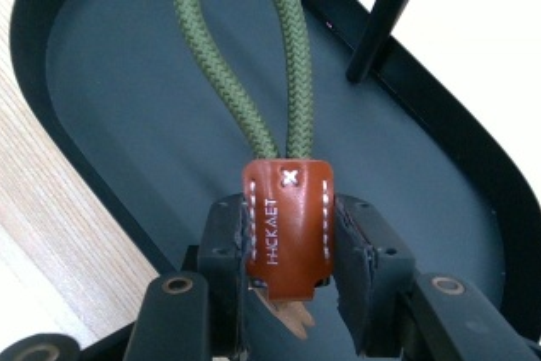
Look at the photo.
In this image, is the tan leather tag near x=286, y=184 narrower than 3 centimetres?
yes
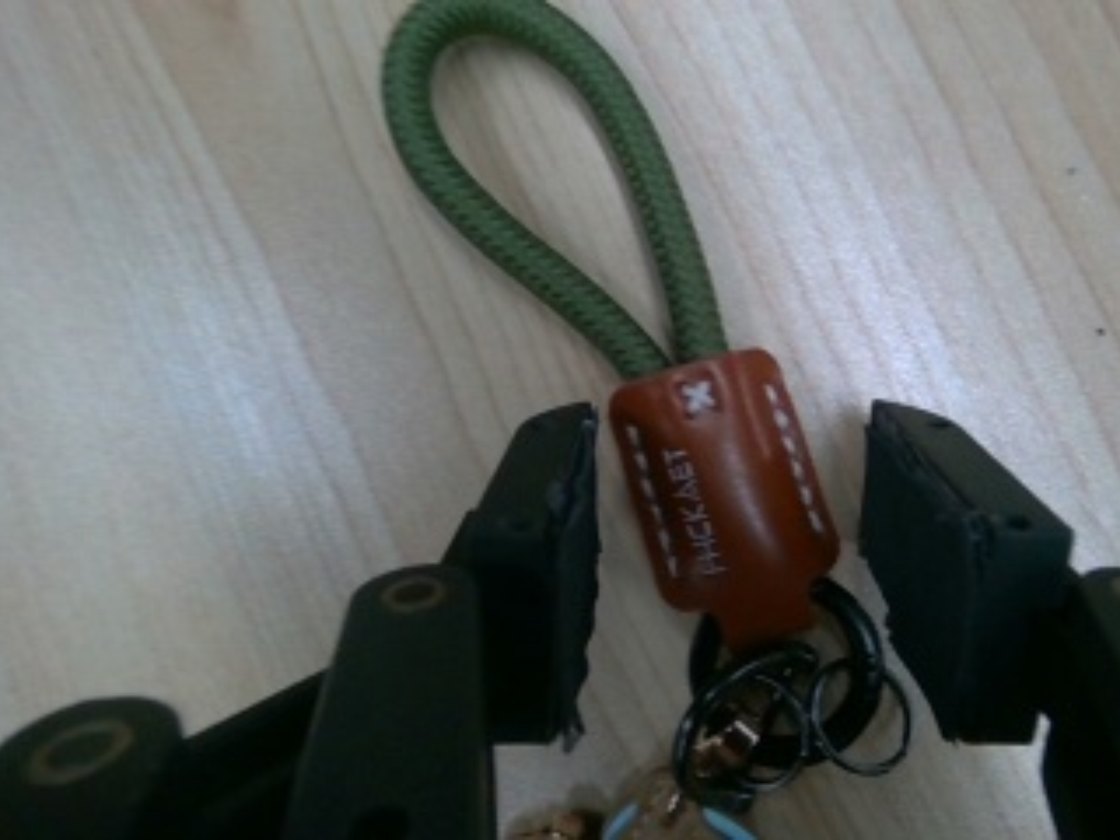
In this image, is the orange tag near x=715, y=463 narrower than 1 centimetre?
no
